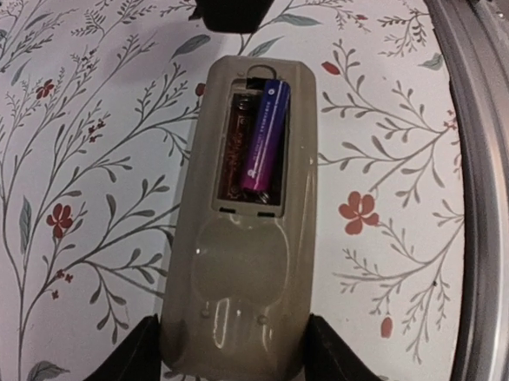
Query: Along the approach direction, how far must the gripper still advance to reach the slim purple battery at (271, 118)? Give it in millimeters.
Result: 44 millimeters forward.
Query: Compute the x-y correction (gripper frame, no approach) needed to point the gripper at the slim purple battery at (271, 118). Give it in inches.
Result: You'd move 0.6 inches right and 2.4 inches up.
